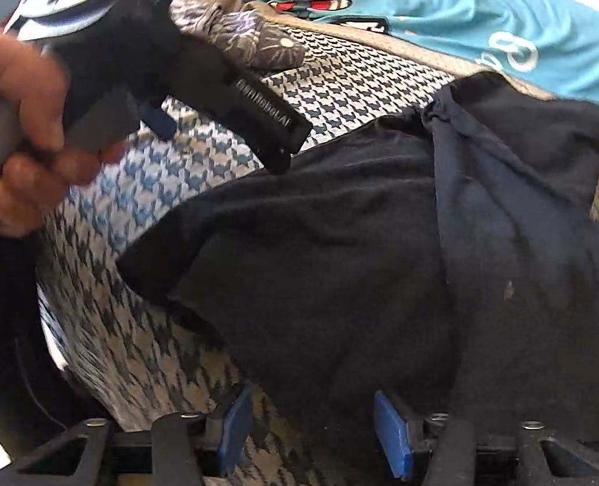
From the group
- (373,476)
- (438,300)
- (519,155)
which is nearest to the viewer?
(373,476)

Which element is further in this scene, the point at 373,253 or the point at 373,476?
the point at 373,253

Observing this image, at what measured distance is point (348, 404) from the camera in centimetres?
16.0

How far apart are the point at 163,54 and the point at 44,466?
178mm

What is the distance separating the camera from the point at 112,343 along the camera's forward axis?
0.750 ft

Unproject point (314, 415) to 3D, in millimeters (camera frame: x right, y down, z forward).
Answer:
(6, 67, 158)

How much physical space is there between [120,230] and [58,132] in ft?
0.306

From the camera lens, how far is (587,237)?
0.775 feet

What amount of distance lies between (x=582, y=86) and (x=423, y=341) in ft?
1.619

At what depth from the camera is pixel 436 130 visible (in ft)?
1.081

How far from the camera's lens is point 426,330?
0.185 m

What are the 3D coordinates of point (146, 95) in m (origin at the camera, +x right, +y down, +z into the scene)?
(-0.081, -0.080, 0.208)

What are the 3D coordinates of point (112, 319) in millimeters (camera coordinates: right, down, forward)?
(-109, 42, 228)

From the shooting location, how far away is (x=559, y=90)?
1.557 feet

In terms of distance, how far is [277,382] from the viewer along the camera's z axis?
165mm

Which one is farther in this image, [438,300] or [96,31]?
[438,300]

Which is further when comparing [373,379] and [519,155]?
[519,155]

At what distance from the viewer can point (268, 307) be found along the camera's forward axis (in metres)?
0.191

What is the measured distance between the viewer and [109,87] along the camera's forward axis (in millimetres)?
182

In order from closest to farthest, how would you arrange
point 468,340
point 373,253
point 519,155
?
point 468,340 < point 373,253 < point 519,155

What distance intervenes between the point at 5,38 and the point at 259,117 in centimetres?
13.3

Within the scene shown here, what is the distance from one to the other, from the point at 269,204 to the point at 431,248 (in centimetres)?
9.4

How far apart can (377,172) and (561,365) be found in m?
0.177
